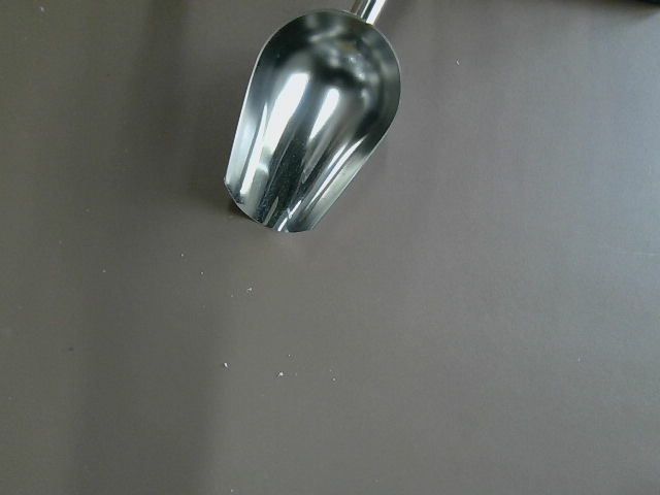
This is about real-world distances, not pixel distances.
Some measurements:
Tell me the distance between the spot at pixel 54,428 and the spot at pixel 209,42. Tell me briefly.
=> Somewhere around 29.4 centimetres.
For the log: distance between the spot at pixel 605,258 and the spot at pixel 157,123? Tell me briefly.
=> Estimated: 35.2 centimetres.
camera to the spot at pixel 327,438 distance pls
Tell me briefly.
=> Looks like 34.5 centimetres.
Quick one: depth of the spot at pixel 137,30? Tell me briefly.
=> It's about 34.2 centimetres away.
The spot at pixel 54,428 is how far from the camera? Tell me briefly.
=> I'd say 32.8 centimetres.
